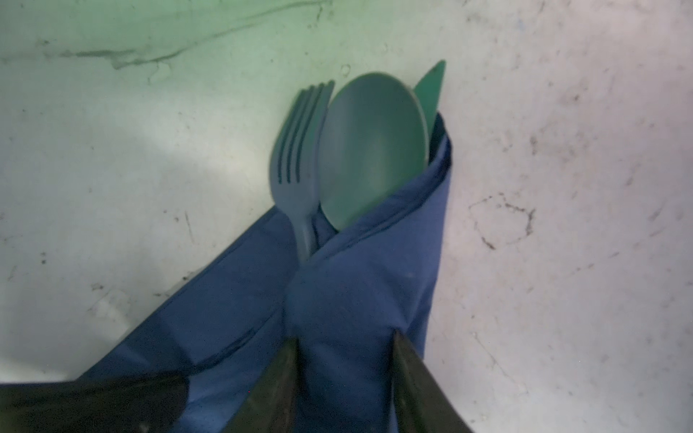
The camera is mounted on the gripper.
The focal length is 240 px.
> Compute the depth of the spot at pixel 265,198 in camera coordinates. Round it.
10 cm
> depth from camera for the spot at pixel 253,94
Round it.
10 cm
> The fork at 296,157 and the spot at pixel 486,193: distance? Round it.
7 cm
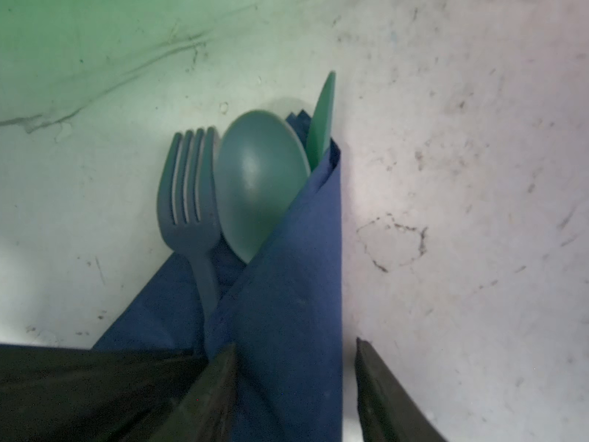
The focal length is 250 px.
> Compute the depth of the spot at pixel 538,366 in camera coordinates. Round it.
9 cm
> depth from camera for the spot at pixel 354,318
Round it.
10 cm
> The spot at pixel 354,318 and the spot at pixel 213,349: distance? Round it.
6 cm
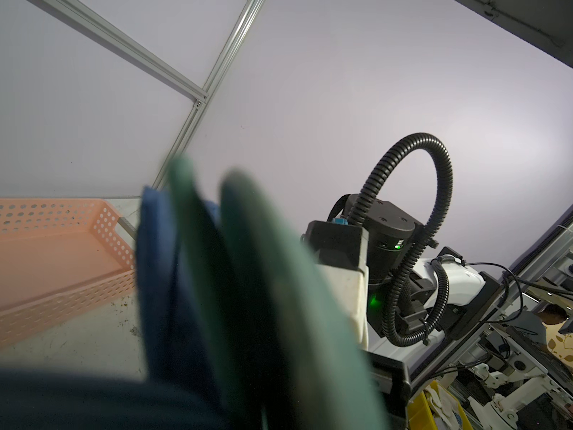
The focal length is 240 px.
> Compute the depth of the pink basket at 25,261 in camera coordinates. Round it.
41 cm
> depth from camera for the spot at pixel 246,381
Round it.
6 cm
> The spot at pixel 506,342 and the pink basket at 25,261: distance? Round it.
120 cm
